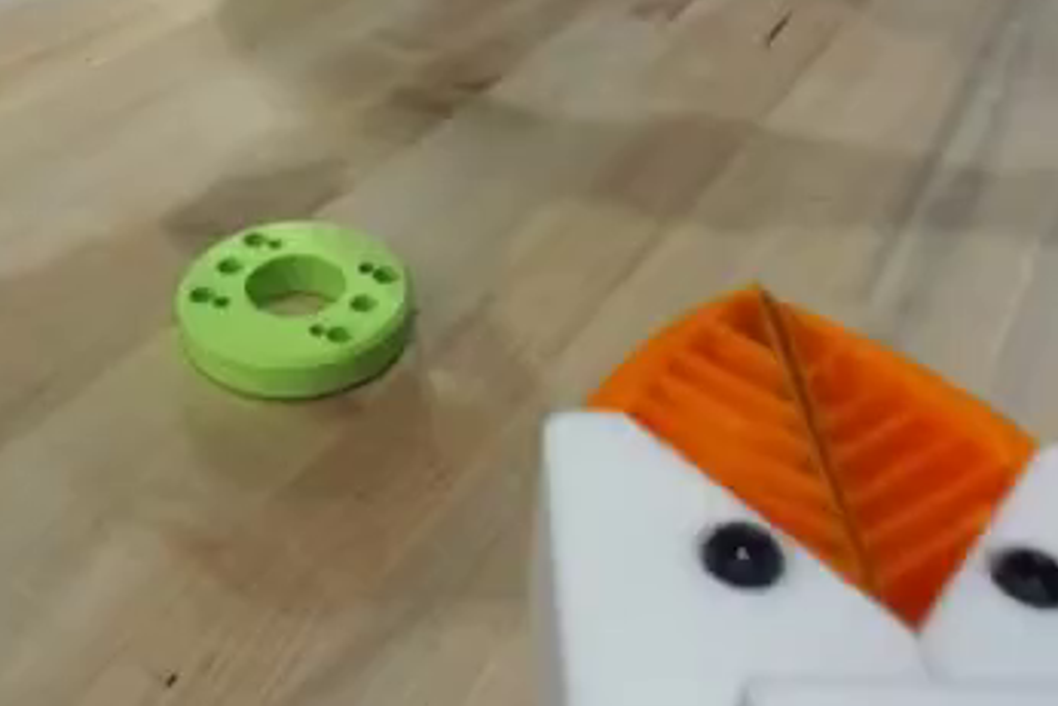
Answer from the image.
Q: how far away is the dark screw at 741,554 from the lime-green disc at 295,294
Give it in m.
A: 0.358 metres
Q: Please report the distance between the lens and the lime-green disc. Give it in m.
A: 0.453 metres
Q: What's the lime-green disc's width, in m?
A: 0.088 metres
